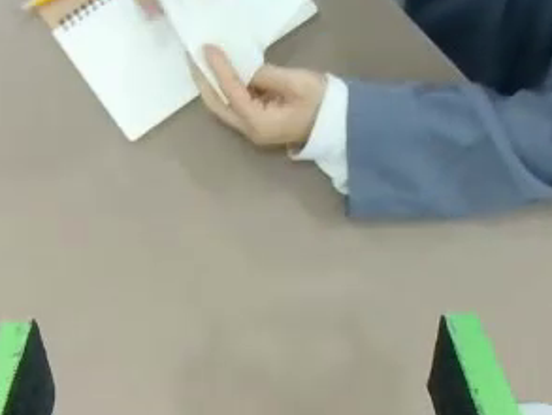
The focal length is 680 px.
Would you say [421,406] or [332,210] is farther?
[332,210]

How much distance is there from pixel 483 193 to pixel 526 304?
10.2 cm

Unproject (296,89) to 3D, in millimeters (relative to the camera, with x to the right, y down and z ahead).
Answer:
(16, -91, 522)

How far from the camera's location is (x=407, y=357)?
533mm

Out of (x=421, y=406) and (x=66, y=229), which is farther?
(x=66, y=229)

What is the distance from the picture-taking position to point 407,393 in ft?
1.73

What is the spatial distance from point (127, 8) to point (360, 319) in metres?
0.35

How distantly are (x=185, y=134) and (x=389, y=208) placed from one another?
18.5 cm

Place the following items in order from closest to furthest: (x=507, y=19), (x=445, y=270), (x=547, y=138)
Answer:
(x=547, y=138)
(x=445, y=270)
(x=507, y=19)

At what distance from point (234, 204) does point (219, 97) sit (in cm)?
9.1

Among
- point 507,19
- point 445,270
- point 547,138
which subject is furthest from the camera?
point 507,19

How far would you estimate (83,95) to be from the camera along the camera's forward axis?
596 millimetres

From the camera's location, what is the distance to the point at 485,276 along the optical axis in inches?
21.52

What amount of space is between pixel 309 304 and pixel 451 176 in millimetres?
151

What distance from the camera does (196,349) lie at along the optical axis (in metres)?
0.54

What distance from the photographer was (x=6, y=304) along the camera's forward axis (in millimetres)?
551

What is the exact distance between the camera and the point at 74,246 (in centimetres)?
56.3

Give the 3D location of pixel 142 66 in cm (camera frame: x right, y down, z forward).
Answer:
(-12.1, -12.5, 59.8)

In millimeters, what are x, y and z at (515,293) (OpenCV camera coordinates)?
(198, 73, 543)

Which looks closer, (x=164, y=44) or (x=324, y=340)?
(x=324, y=340)

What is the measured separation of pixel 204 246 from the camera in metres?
0.56

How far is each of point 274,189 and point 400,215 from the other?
10.7cm

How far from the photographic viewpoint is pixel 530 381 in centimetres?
52.4
